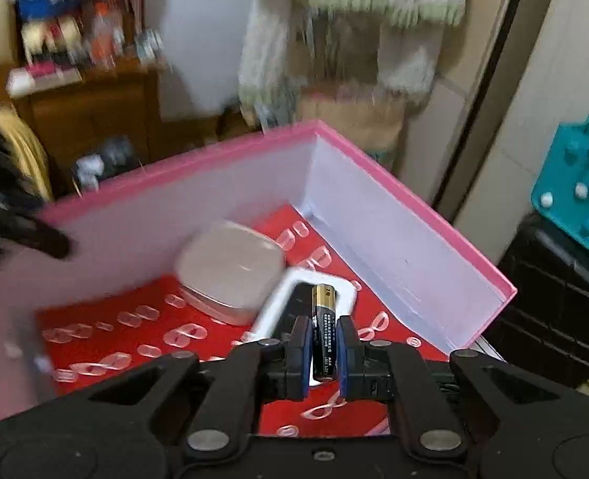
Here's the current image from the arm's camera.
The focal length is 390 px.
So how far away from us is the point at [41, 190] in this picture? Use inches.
34.3 inches
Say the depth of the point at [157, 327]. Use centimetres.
27.8 centimetres
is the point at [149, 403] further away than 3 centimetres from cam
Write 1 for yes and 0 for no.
1
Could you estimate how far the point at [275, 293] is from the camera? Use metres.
0.295 metres
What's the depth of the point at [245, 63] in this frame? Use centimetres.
92.6 centimetres
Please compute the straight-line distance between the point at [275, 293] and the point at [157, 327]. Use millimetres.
94 millimetres
